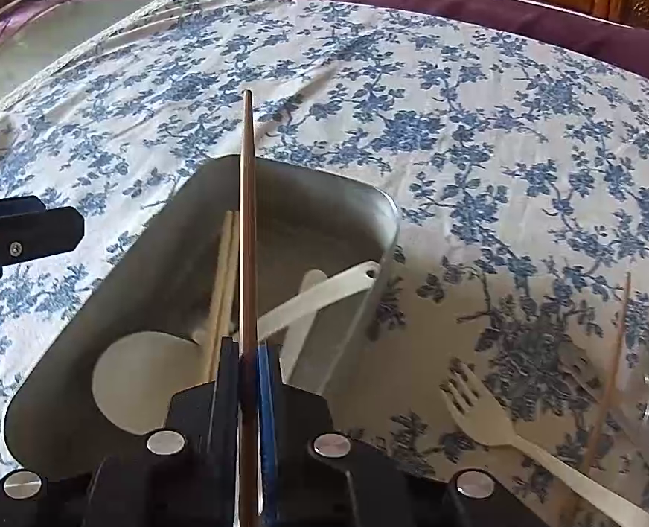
* **depth to the spot at (63, 470):** 7.3 inches
* **the spot at (150, 124) depth (from camera):** 15.2 inches
* **farther one between the spot at (266, 68) and the spot at (152, 210):** The spot at (266, 68)
